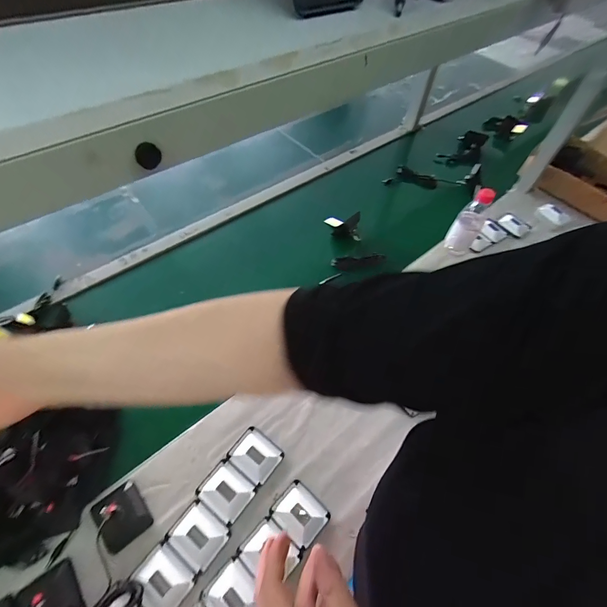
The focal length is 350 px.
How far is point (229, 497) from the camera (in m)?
0.556
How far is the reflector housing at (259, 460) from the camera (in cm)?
58.8
